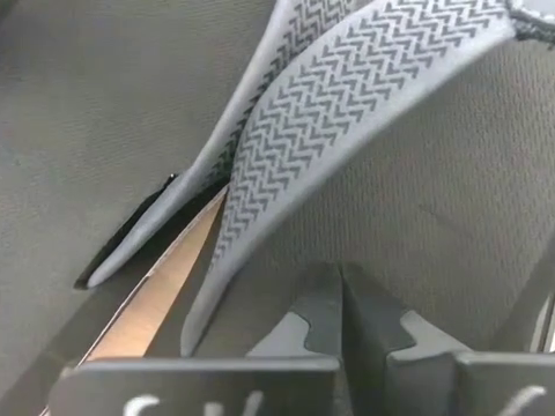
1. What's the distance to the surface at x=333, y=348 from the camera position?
About 0.060 m.
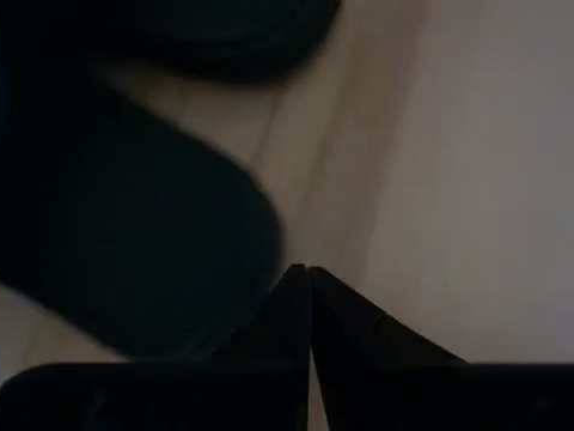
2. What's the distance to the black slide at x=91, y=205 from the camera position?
About 0.146 m.
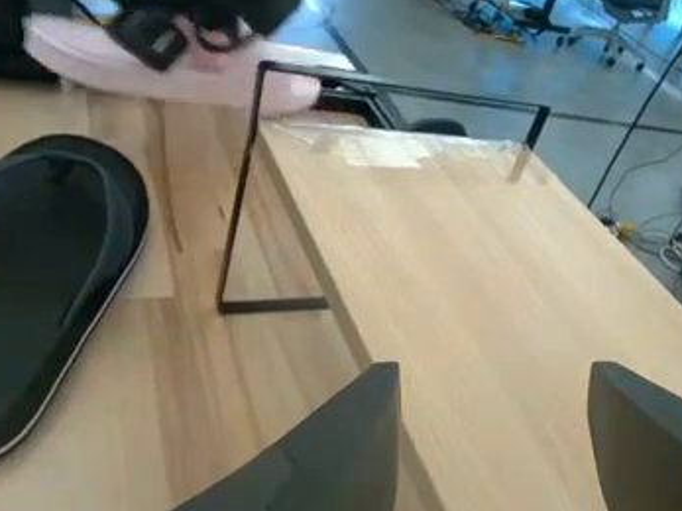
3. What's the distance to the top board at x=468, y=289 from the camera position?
About 0.301 m.
